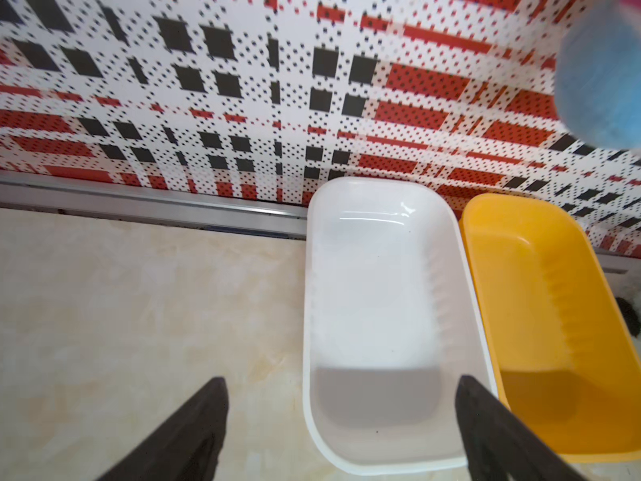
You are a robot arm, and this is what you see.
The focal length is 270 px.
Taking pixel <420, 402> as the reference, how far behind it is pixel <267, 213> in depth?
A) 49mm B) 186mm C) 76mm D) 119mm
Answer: C) 76mm
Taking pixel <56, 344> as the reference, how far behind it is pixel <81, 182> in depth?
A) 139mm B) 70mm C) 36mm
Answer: B) 70mm
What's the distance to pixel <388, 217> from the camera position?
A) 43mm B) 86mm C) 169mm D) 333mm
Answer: D) 333mm
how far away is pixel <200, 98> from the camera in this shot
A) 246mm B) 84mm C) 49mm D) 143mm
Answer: A) 246mm
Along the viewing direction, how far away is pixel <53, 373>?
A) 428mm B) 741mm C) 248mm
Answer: C) 248mm
